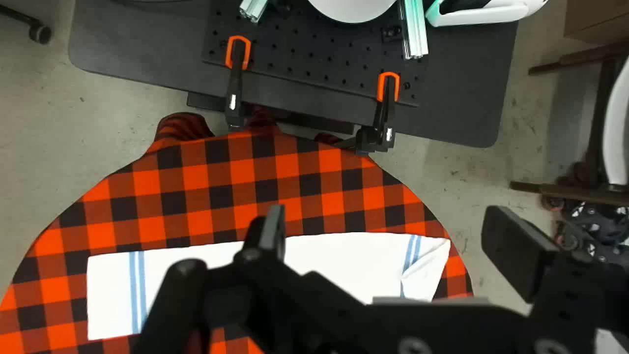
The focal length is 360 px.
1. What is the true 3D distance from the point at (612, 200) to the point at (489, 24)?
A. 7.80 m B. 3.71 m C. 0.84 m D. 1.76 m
C.
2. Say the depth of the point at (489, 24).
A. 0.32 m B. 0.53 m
B.
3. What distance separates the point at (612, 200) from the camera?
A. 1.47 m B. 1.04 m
B.
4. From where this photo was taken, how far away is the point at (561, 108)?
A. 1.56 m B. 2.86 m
A.
